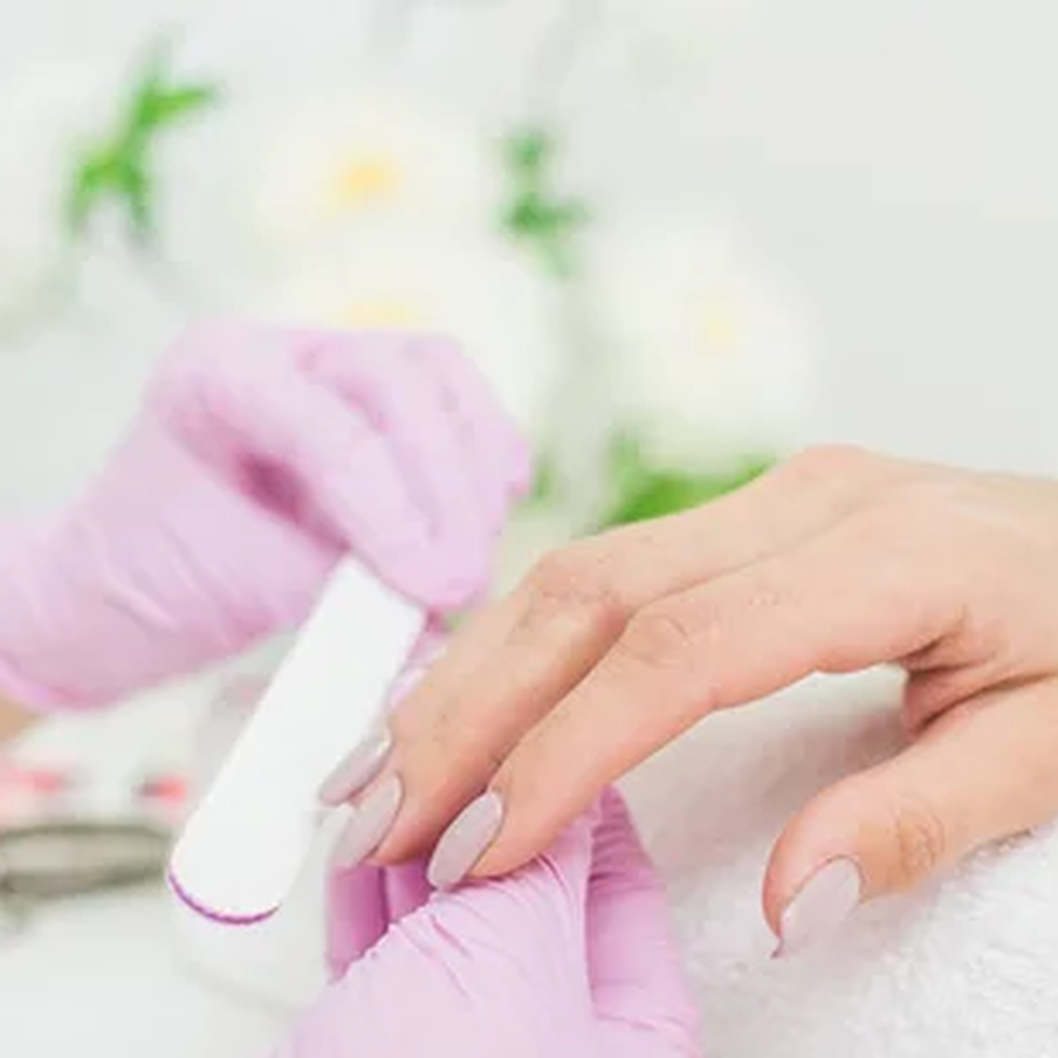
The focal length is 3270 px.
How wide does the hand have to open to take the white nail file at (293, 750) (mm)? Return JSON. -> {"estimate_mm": 16}
